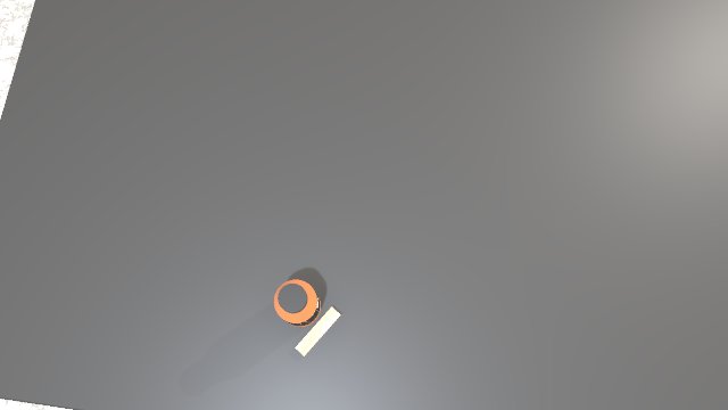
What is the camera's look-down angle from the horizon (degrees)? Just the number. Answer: 76
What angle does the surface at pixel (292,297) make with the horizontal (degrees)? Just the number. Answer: 0
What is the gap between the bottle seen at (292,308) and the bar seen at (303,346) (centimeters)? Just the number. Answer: 0.4
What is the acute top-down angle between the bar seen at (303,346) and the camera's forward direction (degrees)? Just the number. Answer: 42
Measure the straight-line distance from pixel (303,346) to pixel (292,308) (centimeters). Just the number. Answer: 9.6
